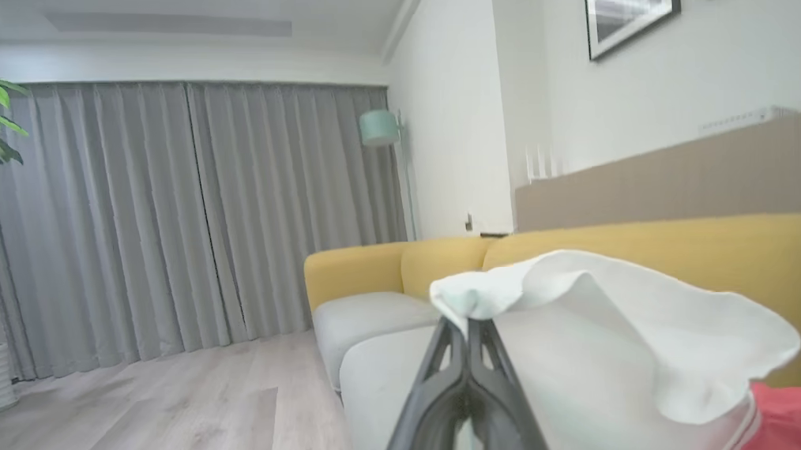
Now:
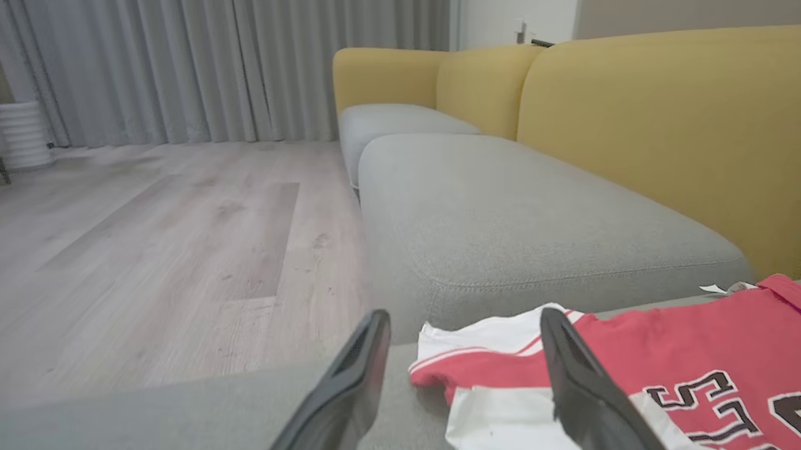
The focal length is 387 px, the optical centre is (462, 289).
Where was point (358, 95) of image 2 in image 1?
[330, 291]
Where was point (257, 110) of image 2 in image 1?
[231, 314]
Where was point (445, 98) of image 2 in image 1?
[411, 281]
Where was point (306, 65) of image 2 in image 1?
[278, 268]
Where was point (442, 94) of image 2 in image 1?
[407, 278]
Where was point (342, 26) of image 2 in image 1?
[308, 223]
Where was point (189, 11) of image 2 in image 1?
[167, 239]
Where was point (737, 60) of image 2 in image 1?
[666, 258]
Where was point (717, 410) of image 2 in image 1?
out of view
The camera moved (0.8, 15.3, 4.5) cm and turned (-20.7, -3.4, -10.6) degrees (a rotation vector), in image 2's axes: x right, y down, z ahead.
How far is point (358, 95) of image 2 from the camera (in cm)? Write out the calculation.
In image 1: (330, 291)
Lens distortion: small
With the camera's turn undone = (330, 291) rotated by (20.7, 3.4, 10.6) degrees = (362, 123)
Disparity in y = 123 - 95 = 28 px
Pixels from centre = 123 - 289 = -166 px
Depth = (focal length · move down - pixels from centre · move ahead) / disparity = (387 · 15.3 - (-166) · 4.5) / 28 = (5921.1 - (-747)) / 28 = 6668.1 / 28 = 238.1 cm
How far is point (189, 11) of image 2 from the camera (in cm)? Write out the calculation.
In image 1: (167, 239)
Lens distortion: too large to triangulate
Depth ≈ 251.1 cm
